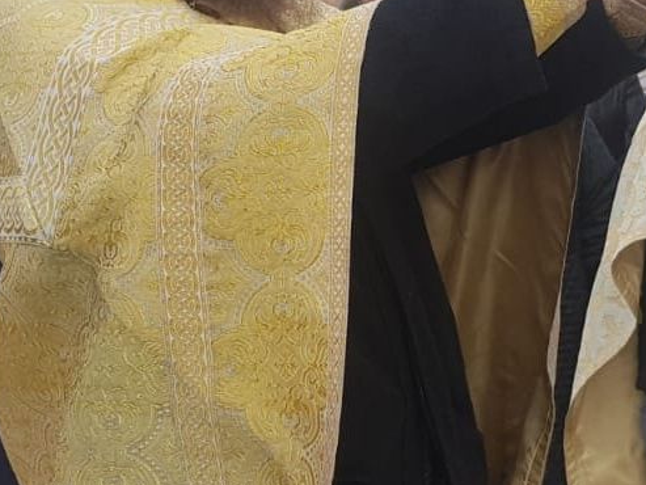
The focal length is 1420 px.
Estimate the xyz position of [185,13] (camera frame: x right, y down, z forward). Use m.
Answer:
(-0.15, -0.25, 1.55)

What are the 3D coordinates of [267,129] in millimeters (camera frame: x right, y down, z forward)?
(-52, -109, 1373)

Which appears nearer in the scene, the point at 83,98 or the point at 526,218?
the point at 83,98

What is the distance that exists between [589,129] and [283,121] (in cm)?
265

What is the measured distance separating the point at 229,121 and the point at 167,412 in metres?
0.31

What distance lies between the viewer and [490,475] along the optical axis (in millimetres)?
1794

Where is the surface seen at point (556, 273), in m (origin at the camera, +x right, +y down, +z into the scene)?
(0.28, 0.04, 1.71)

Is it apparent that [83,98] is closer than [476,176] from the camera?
Yes

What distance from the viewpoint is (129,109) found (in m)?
1.41

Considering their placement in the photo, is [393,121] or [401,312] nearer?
[393,121]

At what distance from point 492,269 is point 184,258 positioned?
46 centimetres

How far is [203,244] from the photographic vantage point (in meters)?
1.41

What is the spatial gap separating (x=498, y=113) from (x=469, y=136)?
0.05 metres

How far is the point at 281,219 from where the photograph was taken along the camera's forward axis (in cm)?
139

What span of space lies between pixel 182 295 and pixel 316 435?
0.62ft

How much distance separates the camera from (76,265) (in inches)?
60.4

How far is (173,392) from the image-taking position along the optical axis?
1458mm

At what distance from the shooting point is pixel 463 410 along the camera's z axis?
1.68 metres

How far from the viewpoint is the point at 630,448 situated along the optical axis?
2983mm

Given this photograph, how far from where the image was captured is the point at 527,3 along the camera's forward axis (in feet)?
4.26

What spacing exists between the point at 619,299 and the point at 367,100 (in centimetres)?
164
